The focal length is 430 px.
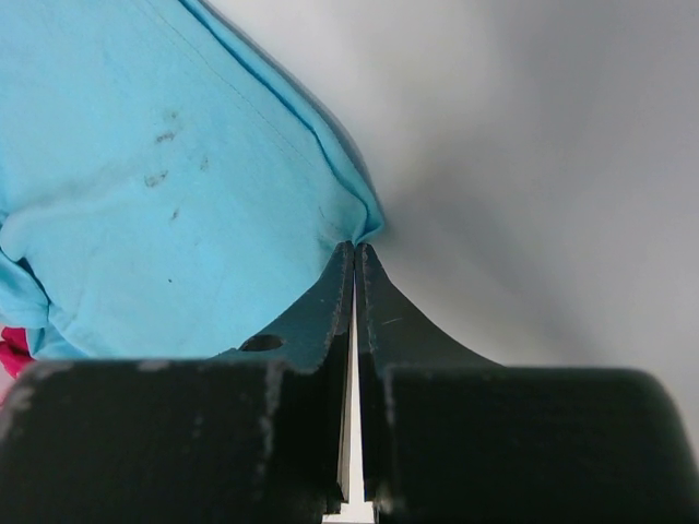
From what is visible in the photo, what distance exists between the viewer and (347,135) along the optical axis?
0.141 metres

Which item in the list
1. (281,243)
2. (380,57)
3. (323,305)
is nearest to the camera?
(323,305)

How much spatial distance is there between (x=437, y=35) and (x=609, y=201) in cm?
6.2

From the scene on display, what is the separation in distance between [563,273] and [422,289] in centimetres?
4.5

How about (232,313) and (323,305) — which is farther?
(232,313)

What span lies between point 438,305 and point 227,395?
0.120 m

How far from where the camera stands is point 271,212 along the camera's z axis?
0.170 metres

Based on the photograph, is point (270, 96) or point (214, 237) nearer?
point (270, 96)

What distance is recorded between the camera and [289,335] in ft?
0.244

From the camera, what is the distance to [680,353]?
0.355 feet

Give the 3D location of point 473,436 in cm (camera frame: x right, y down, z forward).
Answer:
(0.8, 1.2, 2.9)

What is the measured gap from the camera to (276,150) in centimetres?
15.7

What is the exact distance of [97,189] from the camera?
231mm

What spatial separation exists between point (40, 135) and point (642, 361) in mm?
305

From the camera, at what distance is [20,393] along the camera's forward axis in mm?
31

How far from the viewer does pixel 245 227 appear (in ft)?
0.596

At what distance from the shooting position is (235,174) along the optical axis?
17.3 cm

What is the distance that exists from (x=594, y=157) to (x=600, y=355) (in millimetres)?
56

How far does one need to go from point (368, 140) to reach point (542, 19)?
0.189 ft

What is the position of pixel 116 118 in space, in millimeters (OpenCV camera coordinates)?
(-113, -70, 200)

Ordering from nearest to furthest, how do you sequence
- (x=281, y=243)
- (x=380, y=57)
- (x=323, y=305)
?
(x=323, y=305) < (x=380, y=57) < (x=281, y=243)

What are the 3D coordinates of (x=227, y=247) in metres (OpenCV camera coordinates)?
(-0.057, -0.008, 0.193)

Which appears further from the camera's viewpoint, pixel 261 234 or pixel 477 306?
pixel 261 234
